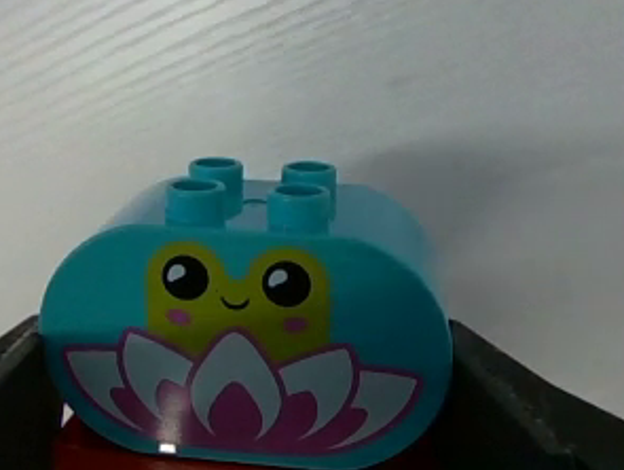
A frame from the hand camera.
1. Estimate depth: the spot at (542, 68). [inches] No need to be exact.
It's roughly 7 in from the lens.
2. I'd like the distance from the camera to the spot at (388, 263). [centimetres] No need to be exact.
The camera is 12 cm from the spot at (388, 263).
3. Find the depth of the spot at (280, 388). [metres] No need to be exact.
The camera is 0.13 m from the spot at (280, 388).
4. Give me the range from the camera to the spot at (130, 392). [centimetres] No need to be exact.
Looks like 13 cm.
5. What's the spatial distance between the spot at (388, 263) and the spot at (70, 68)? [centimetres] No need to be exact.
Approximately 13 cm.
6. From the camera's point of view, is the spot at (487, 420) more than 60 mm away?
yes
